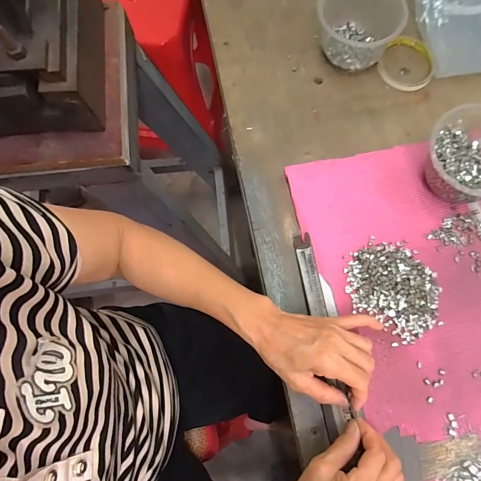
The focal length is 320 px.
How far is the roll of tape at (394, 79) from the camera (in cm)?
46.4
